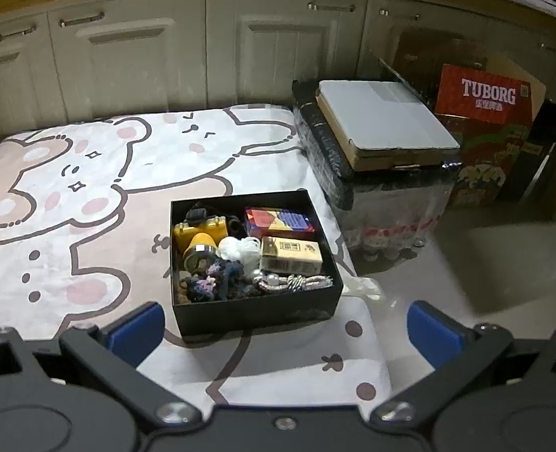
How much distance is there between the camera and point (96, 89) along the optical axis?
0.747 m

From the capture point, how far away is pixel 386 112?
62.5 centimetres

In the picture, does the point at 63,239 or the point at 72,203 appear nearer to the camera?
the point at 63,239

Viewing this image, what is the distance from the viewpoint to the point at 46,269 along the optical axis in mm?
490

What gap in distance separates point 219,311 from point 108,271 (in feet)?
0.644

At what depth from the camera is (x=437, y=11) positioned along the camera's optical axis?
2.348 feet

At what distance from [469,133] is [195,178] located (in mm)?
565

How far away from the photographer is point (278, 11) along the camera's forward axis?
2.282 ft

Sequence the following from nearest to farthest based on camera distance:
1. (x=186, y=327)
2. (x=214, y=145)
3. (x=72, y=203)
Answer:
1. (x=186, y=327)
2. (x=72, y=203)
3. (x=214, y=145)

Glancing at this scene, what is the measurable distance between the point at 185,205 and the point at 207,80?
402mm

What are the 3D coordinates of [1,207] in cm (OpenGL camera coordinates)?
(-52.5, 3.1, -57.6)

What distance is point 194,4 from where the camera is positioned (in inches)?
25.81

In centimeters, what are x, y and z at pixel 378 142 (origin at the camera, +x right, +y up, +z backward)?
(15.4, 12.8, -55.5)

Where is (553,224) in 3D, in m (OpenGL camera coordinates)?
(0.776, 0.000, -0.863)

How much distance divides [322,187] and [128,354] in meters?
0.567

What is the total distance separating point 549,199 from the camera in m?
0.861

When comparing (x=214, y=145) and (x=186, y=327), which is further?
(x=214, y=145)

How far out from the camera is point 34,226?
1.800 feet

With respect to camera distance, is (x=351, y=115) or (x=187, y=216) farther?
(x=351, y=115)

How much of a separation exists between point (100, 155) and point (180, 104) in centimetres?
23.0

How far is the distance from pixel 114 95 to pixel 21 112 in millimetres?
253

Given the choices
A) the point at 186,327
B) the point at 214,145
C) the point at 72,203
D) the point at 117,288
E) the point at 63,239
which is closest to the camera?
the point at 186,327

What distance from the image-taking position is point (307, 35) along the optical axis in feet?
2.432
